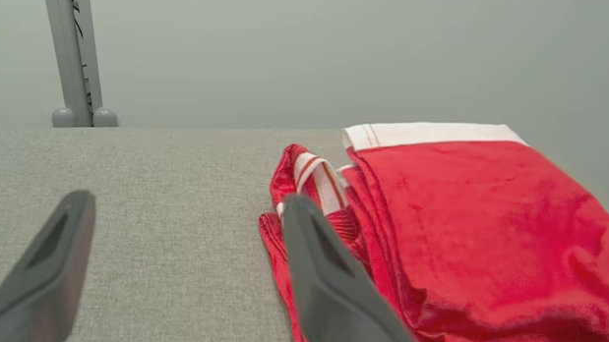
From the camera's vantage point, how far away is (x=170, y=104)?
0.76 m

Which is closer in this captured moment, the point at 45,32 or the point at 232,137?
the point at 232,137

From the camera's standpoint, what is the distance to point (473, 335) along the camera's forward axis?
23.4 centimetres

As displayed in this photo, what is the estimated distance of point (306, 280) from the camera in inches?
3.62

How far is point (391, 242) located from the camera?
25.8 centimetres

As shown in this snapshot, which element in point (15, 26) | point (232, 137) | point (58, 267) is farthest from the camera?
point (15, 26)

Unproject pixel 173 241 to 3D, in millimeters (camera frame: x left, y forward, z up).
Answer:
(87, 314, -47)

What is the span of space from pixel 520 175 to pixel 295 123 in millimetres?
518

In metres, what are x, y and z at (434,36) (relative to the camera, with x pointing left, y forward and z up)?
(-0.180, 0.751, 0.193)

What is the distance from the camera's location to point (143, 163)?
0.40 metres

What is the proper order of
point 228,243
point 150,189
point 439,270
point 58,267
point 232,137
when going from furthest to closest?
1. point 232,137
2. point 150,189
3. point 228,243
4. point 439,270
5. point 58,267

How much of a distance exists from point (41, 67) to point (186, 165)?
1.462 feet

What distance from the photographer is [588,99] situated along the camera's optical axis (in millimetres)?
838

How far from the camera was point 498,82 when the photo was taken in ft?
2.64

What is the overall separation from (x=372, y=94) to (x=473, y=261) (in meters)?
0.56

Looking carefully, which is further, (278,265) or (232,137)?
(232,137)

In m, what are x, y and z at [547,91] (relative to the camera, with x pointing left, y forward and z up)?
(-0.359, 0.821, 0.120)

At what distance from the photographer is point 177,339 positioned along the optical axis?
0.25m

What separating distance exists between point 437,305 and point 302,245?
151 mm

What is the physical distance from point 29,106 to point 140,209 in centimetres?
52.1

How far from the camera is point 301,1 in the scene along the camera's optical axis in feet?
2.28

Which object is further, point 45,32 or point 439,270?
point 45,32

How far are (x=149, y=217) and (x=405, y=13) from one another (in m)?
0.53
